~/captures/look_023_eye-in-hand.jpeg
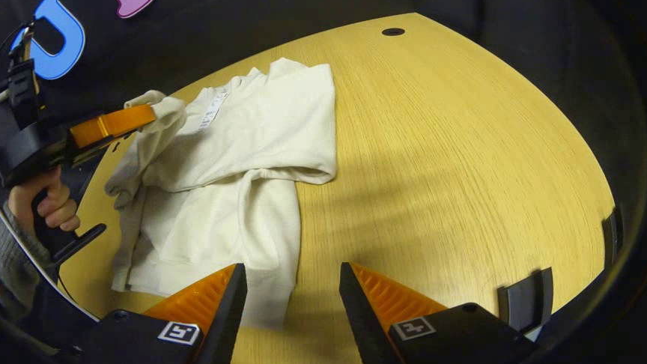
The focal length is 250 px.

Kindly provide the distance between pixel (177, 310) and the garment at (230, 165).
9.0 in.
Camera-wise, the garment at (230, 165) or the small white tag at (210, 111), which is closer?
The garment.
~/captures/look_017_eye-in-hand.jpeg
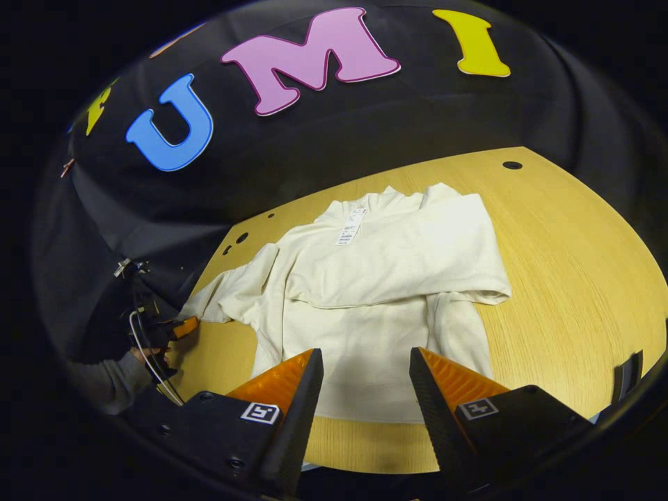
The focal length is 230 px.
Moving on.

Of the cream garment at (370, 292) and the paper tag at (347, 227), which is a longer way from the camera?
The paper tag.
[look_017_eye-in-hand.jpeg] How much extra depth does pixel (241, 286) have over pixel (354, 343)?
5.9 in.
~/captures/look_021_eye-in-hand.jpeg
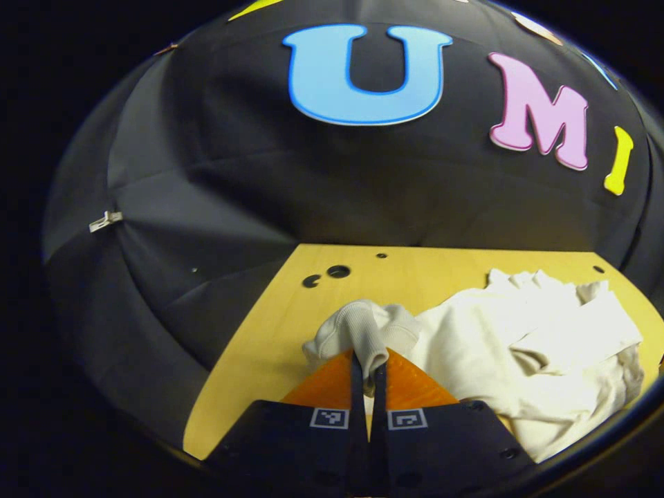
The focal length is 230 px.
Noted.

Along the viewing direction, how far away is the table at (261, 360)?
11.2 in.
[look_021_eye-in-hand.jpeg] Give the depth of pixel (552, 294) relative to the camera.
11.5 in.
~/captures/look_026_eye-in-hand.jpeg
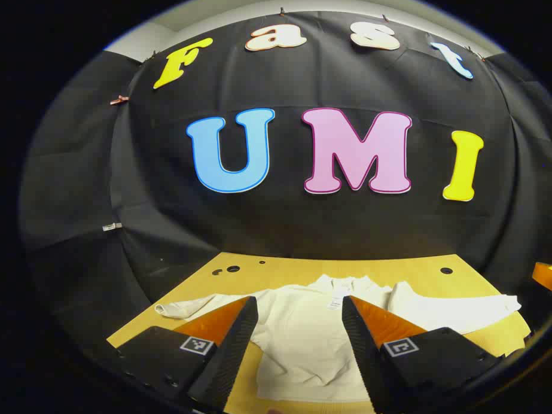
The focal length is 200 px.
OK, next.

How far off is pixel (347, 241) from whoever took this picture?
26.3 in.
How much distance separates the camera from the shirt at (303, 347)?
12.3 in.
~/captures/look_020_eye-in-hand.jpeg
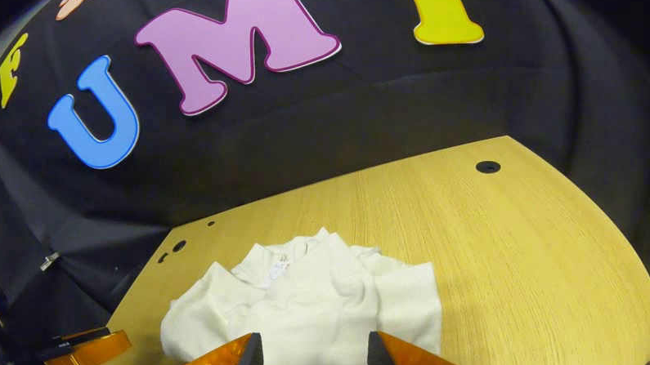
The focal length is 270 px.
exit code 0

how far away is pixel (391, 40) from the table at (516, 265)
19.1 in.
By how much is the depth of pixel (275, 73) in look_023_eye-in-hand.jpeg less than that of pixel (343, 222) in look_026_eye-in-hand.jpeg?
11.6 in.
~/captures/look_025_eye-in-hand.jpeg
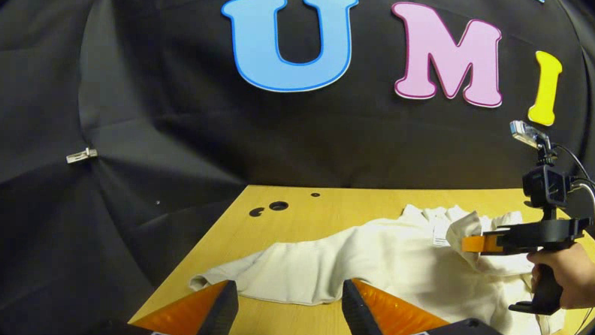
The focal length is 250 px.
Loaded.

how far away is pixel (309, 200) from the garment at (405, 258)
13.5 in.
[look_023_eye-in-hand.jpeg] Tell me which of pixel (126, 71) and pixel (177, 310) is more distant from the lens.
Pixel (126, 71).
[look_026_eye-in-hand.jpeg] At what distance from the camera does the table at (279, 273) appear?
26.4 in.
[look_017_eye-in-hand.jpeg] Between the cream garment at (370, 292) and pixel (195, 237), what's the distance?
30.1 in.
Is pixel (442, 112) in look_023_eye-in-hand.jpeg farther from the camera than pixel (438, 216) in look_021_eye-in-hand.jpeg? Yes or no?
No.
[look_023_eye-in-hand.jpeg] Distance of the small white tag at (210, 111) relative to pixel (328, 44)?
12.8 in.
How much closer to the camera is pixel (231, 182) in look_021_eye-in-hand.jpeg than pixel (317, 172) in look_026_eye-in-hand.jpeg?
4.2 in.
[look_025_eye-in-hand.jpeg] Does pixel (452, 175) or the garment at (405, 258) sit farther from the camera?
Pixel (452, 175).
